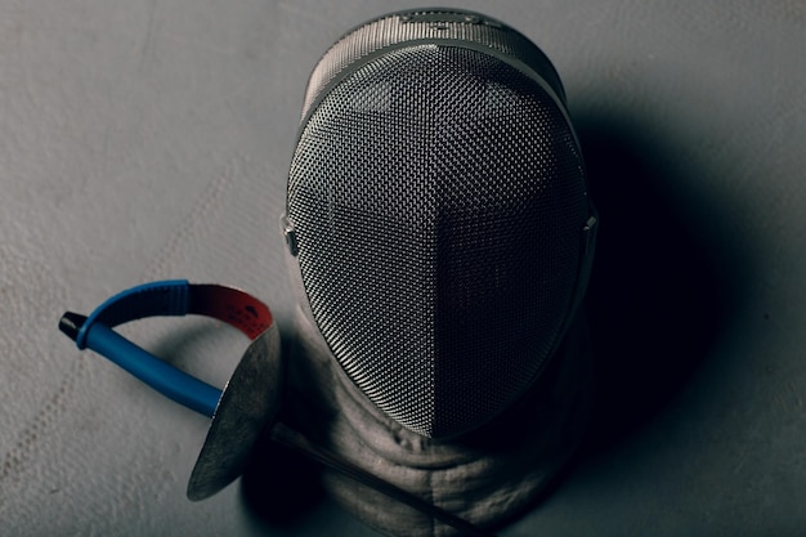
What's the depth to the fencing mask seen at (x=438, y=214)? Measure in inches. A rough figure will do.
around 37 inches
The spot at (x=650, y=201) or the spot at (x=363, y=245): which one is farther away from the camera?
the spot at (x=650, y=201)
Would you say the blue sword grip seen at (x=153, y=370) or the spot at (x=456, y=219) is farther from the camera?
the blue sword grip seen at (x=153, y=370)
How far apart are the blue sword grip seen at (x=153, y=370) and the fencing mask seen at (x=438, y=214) in real space, point to point? Measure in inches. A rough figure will do.
around 11 inches
From this vantage point, how far off is the spot at (x=531, y=403)? Measure in inches. A rough figure will do.
around 44 inches
How far is it from the spot at (x=456, y=219) over to the spot at (x=650, y=201)? Measure in inches. A rough figure will do.
around 11 inches
how far away is the spot at (x=531, y=403) from the spot at (x=363, y=245)
Measure in inches. A rough figure will do.
around 9 inches
